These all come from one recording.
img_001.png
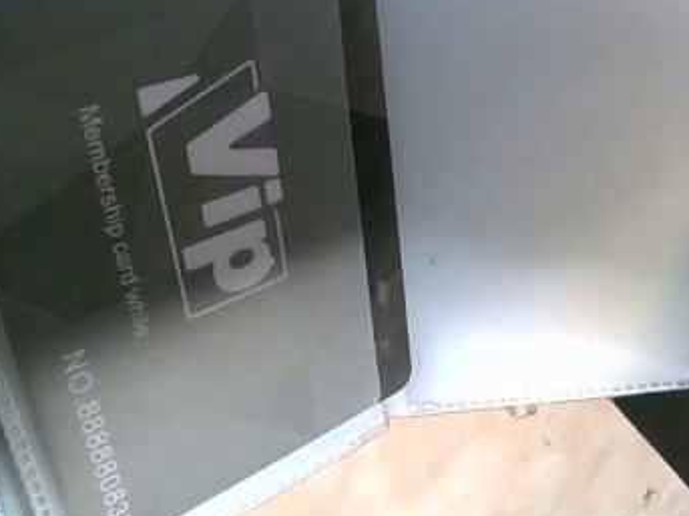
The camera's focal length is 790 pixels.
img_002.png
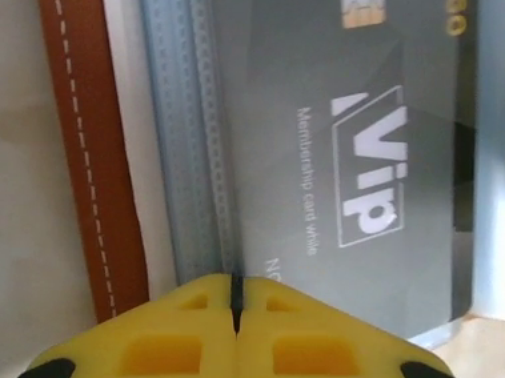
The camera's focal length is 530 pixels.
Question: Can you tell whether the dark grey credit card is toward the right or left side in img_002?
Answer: right

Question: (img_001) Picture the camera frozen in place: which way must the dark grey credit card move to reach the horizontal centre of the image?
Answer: right

